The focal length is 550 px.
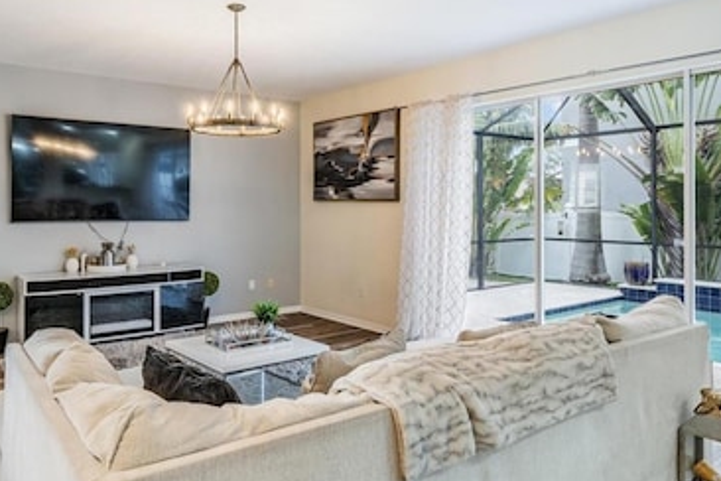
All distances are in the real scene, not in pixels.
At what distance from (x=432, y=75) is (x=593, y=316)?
3246mm

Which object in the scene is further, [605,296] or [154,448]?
[605,296]

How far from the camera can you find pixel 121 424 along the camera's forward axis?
49.8 inches

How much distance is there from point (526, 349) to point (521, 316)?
3016 millimetres

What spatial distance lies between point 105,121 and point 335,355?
4233mm

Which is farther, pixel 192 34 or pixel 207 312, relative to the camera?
pixel 207 312

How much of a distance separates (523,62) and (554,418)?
3.28 metres

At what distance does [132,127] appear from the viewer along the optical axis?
529cm

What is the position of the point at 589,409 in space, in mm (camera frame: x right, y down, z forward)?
(841, 621, 2180)

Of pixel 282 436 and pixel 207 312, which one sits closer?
pixel 282 436

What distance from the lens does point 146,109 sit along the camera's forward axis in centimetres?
545

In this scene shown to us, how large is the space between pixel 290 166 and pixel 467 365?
504cm

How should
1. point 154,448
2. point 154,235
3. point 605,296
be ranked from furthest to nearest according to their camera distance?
point 154,235, point 605,296, point 154,448

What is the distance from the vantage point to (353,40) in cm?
421

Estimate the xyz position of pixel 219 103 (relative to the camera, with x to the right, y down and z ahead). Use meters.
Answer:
(-1.54, -1.49, 5.75)

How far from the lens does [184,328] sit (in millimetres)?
5377

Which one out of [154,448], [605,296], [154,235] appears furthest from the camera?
[154,235]

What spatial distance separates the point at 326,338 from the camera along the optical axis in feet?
17.9

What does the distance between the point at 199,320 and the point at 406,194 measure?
7.99ft

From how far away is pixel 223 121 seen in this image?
3511 millimetres

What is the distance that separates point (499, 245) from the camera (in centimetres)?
515

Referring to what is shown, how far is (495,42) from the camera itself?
4.43m

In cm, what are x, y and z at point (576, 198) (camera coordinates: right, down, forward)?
(171, -35, 460)
